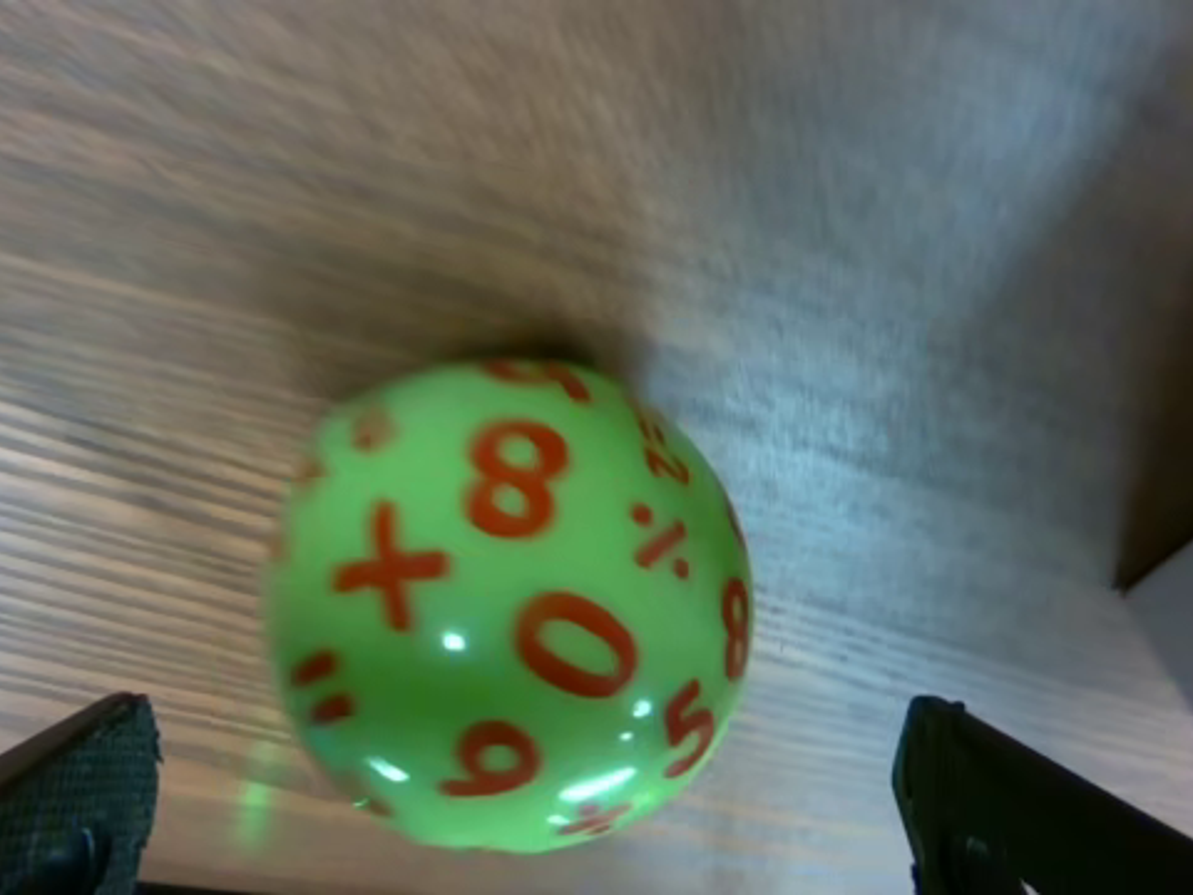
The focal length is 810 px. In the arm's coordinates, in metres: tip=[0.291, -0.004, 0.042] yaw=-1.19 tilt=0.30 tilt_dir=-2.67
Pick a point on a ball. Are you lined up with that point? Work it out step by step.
Ball: pixel (510, 597)
Going straight down, the gripper lands at: (523, 736)
Offset right in the picture ≈ -0.001 m
Offset up in the picture ≈ 0.024 m
Picture right, in the arm's axes = (cos(yaw), sin(yaw)) = (cos(-1.19), sin(-1.19)) = (0.372, -0.928)
Picture up, in the arm's axes = (-sin(yaw), cos(yaw)) = (0.928, 0.372)
Move = offset right × picture right + offset up × picture up = -0.001 × (0.372, -0.928) + 0.024 × (0.928, 0.372) = (0.022, 0.010) m
Target = tip + move = (0.291, -0.004) + (0.022, 0.010) = (0.313, 0.006) m
Distance to move = √(0.022² + 0.010²) = 0.024 m
Lined up (within 0.02 m)? 0.024 ≥ 0.02, so no
